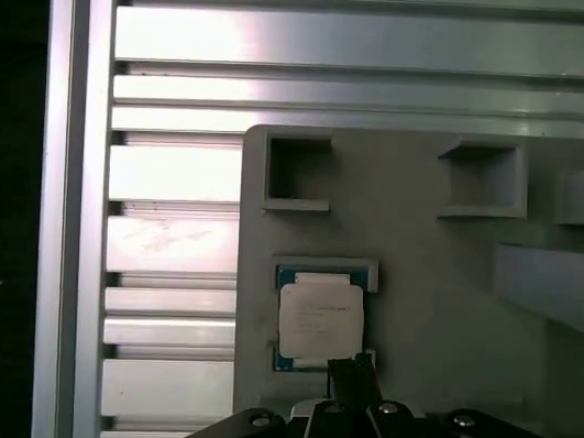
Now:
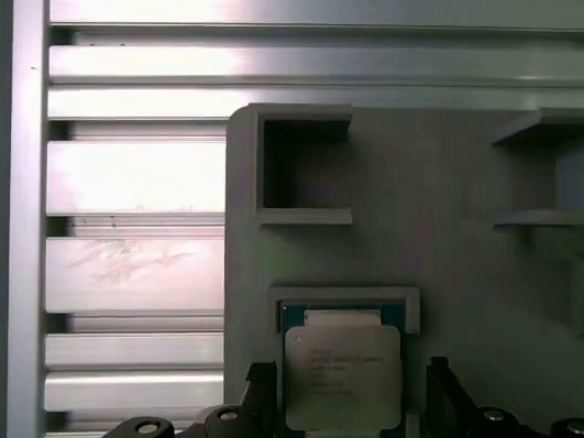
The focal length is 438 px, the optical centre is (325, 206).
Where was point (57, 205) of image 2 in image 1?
[116, 193]
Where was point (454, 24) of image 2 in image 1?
[413, 67]
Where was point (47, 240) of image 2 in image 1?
[108, 218]
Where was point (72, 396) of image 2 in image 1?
[122, 333]
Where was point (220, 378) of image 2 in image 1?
[232, 323]
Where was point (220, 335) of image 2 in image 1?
[233, 290]
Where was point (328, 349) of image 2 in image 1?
[311, 300]
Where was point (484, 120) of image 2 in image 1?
[432, 139]
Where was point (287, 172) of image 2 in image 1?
[286, 173]
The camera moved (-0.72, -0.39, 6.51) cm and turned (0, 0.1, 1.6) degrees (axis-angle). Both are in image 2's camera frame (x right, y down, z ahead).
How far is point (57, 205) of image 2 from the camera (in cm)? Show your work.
In image 1: (116, 193)
Lens distortion: small
Corrected for the turn = (116, 193) rotated by (0, -0.1, -1.6) degrees = (115, 199)
Shift in x = 115 - 57 = 58 px
Pixels from centre = 115 - 325 = -210 px
Depth = (focal length · move right - pixels from centre · move ahead) / shift = (438 · (-0.72) - (-210) · 6.51) / 58 = (-315.36 - (-1367.1)) / 58 = 1051.74 / 58 = 18.1 cm
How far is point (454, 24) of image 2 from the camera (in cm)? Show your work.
In image 1: (413, 67)
Lens distortion: small
Corrected for the turn = (413, 67) rotated by (0, -0.1, -1.6) degrees = (408, 65)
Shift in x = 408 - 454 = -46 px
Pixels from centre = 408 - 325 = 83 px
Depth = (focal length · move right - pixels from centre · move ahead) / shift = (438 · (-0.72) - 83 · 6.51) / (-46) = (-315.36 - 540.33) / (-46) = -855.69 / (-46) = 18.6 cm
